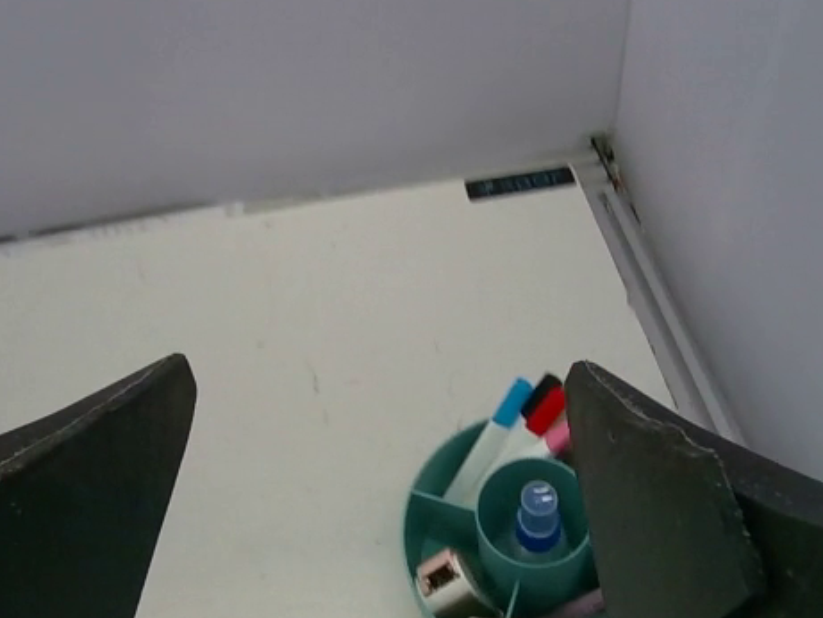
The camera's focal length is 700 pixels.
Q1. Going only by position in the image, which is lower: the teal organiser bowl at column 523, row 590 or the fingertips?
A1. the teal organiser bowl at column 523, row 590

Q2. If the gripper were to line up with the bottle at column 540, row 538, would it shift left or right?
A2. right

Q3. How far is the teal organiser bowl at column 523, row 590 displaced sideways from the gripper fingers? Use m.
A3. right by 0.067 metres

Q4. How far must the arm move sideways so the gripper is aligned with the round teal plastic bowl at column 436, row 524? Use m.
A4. right by 0.023 metres

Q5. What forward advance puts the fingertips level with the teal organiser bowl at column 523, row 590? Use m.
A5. 0.031 metres

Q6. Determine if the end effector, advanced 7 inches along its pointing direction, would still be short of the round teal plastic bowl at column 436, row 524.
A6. nope

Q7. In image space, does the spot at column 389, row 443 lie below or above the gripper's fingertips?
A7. below

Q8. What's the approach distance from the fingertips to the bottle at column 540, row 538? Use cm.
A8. 4.5 centimetres

